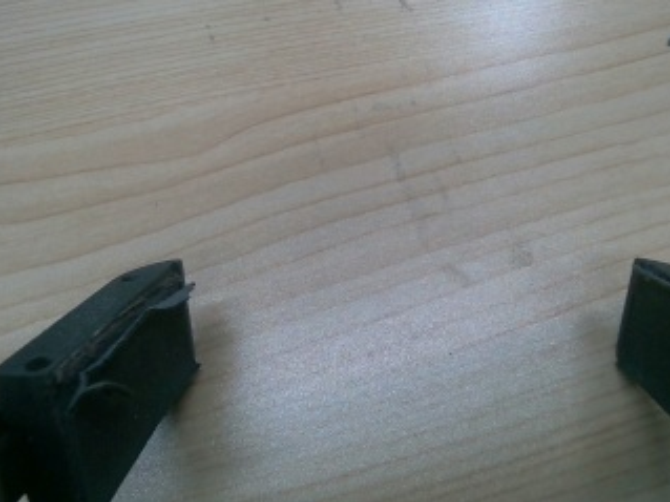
### how far is the surface at x=601, y=406 from the surface at x=358, y=114 in real life
In inches, please. No need to be exact. Say it as you would aloud.
Four inches

### Depth reading at the surface at x=200, y=106? In inches, please. No need to be exact. Say it as you would aloud.
Five inches

### Looking at this photo, what's the depth of the surface at x=326, y=26? In inches, please. No need to be exact. Say it as you would aloud.
Six inches

### At what distance from the camera does the surface at x=335, y=91 appear? In inches, please. No need to be exact. Say it as you would aloud.
Five inches

